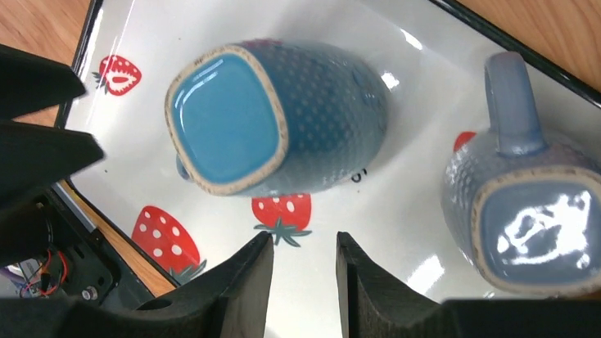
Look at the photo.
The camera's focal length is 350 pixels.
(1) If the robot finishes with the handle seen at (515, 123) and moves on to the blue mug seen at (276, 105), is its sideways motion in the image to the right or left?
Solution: Left
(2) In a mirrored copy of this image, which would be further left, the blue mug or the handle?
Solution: The handle
